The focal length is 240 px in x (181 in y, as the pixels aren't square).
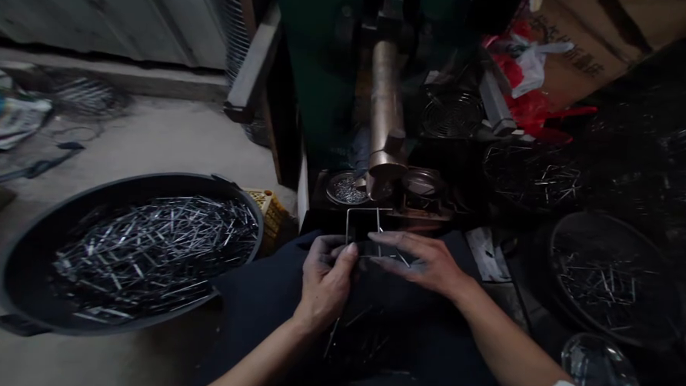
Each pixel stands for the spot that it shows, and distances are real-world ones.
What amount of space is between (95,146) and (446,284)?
1536mm

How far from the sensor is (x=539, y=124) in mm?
679

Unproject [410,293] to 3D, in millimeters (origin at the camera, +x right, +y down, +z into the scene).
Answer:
(124, 237, 424)

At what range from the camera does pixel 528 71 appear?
47.1 cm

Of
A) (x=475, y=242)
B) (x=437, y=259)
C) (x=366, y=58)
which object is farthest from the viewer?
(x=475, y=242)

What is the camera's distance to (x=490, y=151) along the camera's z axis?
2.327 feet

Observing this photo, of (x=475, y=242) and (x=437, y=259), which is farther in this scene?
(x=475, y=242)

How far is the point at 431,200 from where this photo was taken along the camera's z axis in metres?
0.843

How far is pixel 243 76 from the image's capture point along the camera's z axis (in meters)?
0.355

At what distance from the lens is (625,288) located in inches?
19.40

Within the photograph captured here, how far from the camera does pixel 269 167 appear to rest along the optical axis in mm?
1221

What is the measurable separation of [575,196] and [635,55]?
2.129 ft

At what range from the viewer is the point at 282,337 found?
11.45 inches

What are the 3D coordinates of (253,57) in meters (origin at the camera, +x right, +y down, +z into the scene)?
(-0.123, -0.256, 0.371)

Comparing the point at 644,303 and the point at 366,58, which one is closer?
the point at 366,58

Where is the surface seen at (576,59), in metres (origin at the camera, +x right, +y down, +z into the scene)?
(0.764, -0.584, 0.631)

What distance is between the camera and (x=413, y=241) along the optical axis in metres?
0.299

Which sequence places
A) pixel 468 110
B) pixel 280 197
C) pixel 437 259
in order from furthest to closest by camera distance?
pixel 280 197 > pixel 468 110 > pixel 437 259

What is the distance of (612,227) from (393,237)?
0.757m

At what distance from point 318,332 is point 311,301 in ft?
0.169

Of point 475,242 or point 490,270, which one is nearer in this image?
point 490,270

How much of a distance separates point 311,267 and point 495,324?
25.0cm

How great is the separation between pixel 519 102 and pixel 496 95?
0.528m
